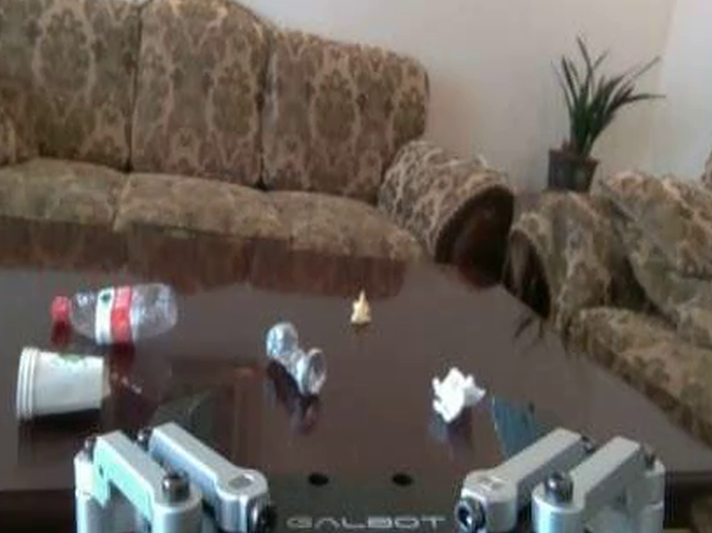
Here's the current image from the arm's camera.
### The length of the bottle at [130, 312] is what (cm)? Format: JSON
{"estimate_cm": 21.0}

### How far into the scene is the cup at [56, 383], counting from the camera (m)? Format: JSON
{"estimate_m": 0.733}

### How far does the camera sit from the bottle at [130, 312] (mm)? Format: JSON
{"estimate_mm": 917}

